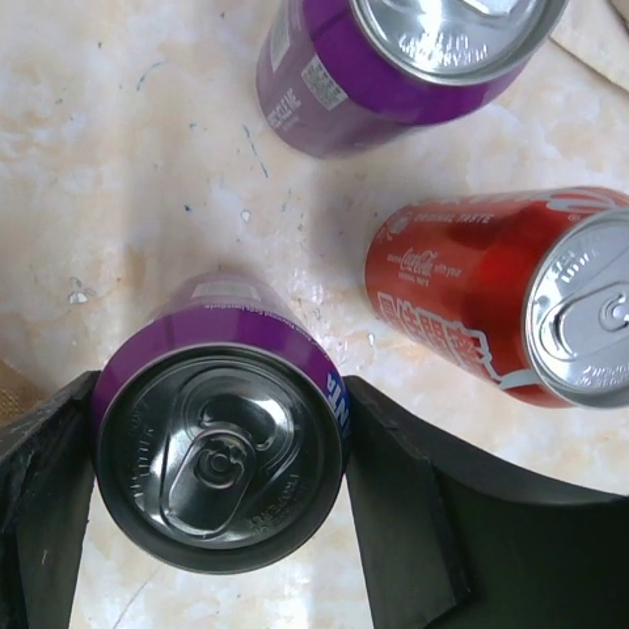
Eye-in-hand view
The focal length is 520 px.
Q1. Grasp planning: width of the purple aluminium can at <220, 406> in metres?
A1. The purple aluminium can at <220, 406> is approximately 0.061m in width.

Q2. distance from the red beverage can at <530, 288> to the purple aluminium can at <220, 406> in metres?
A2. The vector from the red beverage can at <530, 288> to the purple aluminium can at <220, 406> has a length of 0.084m.

